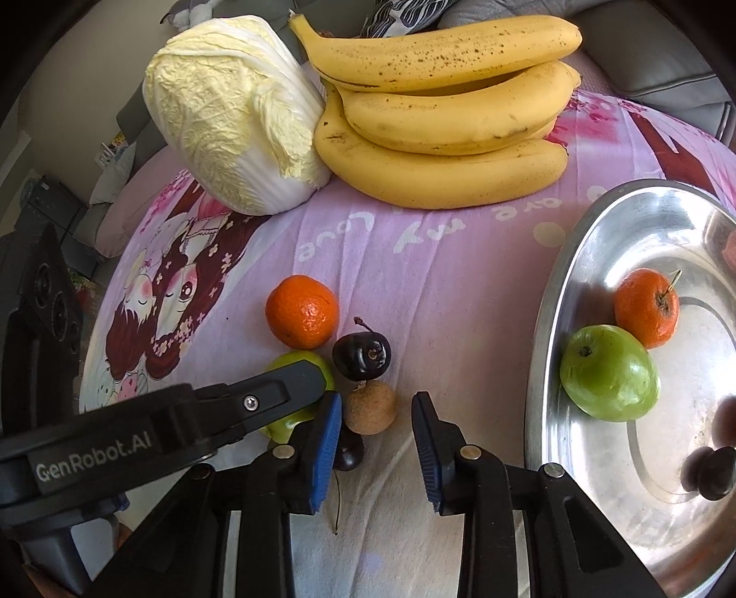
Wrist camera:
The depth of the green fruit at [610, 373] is seven centimetres.
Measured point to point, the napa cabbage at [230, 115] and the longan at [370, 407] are seventeen centimetres apart.
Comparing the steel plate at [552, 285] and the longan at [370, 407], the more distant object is the longan.
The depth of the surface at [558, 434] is nine centimetres.
